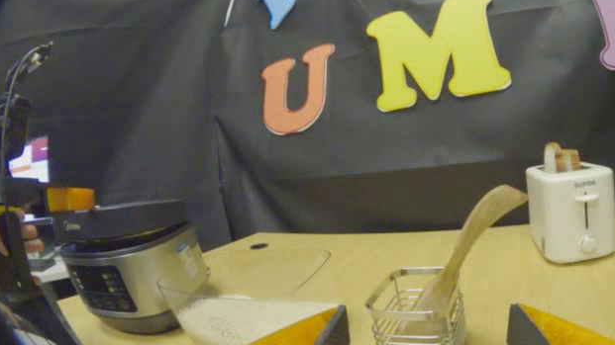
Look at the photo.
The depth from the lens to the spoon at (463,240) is 23 centimeters.
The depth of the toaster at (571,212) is 37 centimeters.
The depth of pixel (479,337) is 28 centimeters.
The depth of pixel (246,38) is 126 centimeters.
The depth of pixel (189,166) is 126 centimeters.
